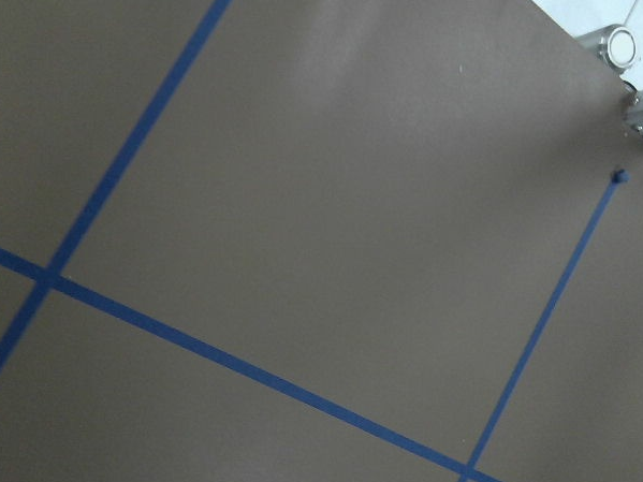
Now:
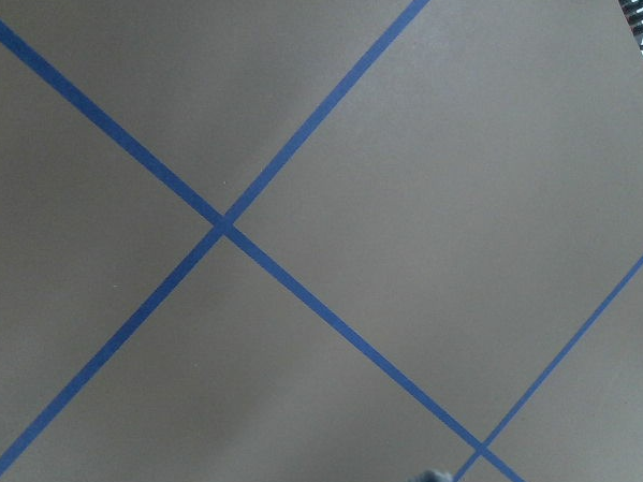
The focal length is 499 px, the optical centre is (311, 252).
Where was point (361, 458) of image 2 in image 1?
out of view
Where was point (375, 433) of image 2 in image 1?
out of view
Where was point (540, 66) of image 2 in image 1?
out of view
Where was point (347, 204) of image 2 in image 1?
[555, 423]
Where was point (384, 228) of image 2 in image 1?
[585, 429]
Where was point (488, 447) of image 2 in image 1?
out of view
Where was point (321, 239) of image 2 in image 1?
[541, 457]
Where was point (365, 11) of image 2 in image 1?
[541, 278]
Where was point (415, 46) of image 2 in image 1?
[581, 287]
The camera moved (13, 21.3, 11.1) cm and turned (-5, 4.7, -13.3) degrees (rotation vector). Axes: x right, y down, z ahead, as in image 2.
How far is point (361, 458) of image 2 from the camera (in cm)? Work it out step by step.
Match in image 1: out of view, so can't triangulate
Estimated depth: about 49.6 cm
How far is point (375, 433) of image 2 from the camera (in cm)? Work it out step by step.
Match in image 1: out of view, so can't triangulate
Estimated depth: about 49.4 cm
